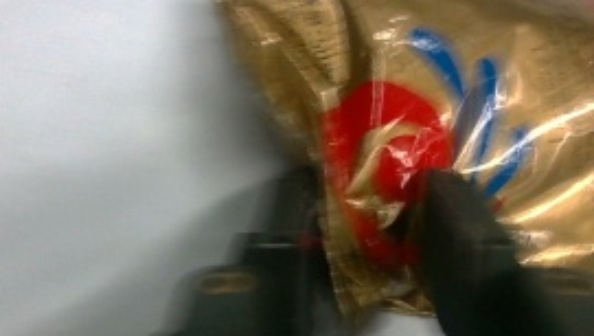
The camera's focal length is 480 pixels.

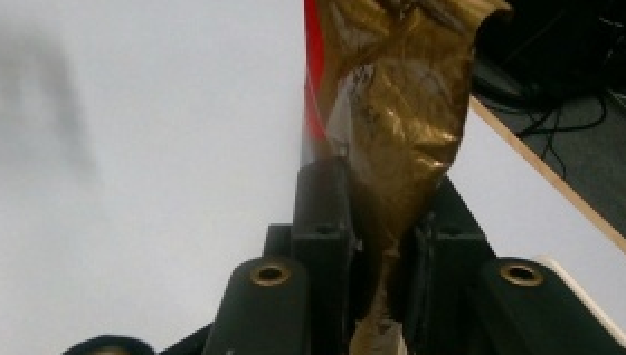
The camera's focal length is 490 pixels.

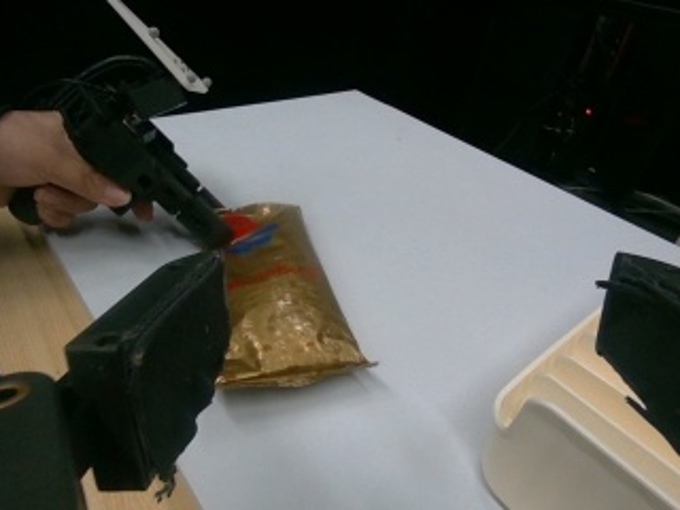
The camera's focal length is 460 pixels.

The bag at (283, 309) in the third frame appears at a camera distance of 29.5 cm.
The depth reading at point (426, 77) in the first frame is 8.7 cm.
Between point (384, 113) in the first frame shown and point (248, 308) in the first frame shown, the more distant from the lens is point (384, 113) in the first frame shown.
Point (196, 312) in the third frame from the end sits 6.2 cm from the camera.
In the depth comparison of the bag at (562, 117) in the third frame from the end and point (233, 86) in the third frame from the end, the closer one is the bag at (562, 117) in the third frame from the end.
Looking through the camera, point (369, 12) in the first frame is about 8.8 cm away.
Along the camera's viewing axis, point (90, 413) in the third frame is 6.3 cm out.
